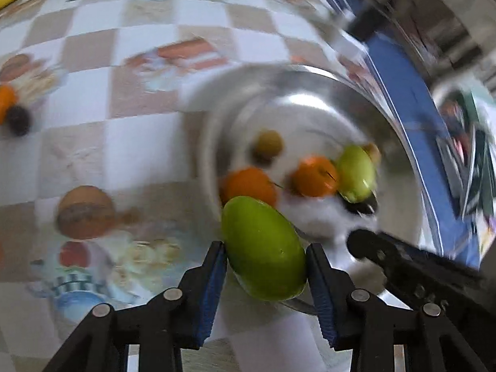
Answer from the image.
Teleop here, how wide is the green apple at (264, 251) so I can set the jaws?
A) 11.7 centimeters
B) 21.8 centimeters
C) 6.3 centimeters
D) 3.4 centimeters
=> D) 3.4 centimeters
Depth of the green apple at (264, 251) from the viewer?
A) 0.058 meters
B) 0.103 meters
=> B) 0.103 meters
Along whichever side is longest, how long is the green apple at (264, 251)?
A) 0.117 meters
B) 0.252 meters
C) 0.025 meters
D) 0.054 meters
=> D) 0.054 meters
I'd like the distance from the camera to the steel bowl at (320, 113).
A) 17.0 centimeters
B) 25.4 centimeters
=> B) 25.4 centimeters
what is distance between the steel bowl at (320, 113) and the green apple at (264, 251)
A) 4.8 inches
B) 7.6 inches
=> B) 7.6 inches
